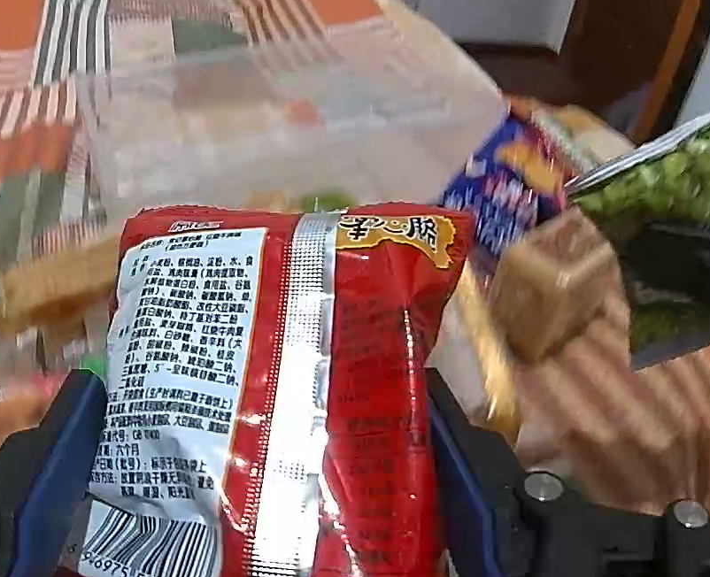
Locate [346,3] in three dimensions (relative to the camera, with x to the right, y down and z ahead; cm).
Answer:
(0.0, -43.8, 76.2)

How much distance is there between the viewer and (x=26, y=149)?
366 millimetres

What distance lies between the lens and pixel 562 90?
2.153m

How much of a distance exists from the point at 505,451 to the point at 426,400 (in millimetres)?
18

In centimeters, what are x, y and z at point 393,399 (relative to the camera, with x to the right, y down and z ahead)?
(0.7, 2.0, 9.8)

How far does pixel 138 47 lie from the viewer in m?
0.578

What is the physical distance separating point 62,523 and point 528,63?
259.8cm

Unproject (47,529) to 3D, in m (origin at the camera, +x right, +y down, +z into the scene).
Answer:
(-0.046, 0.039, 0.069)

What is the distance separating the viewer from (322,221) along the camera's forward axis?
121 millimetres

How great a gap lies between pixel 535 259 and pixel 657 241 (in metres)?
0.112

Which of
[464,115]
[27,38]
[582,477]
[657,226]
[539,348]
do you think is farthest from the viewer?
[27,38]

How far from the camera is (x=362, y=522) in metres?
0.086

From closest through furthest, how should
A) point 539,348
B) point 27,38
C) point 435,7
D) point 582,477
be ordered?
point 582,477, point 539,348, point 27,38, point 435,7

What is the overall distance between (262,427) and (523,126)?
276mm

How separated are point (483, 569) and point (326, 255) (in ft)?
0.229

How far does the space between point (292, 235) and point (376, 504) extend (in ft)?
0.196

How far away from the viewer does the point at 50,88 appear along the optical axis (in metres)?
0.531

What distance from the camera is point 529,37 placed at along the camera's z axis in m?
2.292

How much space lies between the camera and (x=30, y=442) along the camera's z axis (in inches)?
3.08

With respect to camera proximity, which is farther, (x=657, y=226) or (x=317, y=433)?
(x=657, y=226)

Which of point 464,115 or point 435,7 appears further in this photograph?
point 435,7

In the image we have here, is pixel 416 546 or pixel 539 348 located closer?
pixel 416 546

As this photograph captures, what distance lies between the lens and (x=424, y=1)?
1915mm
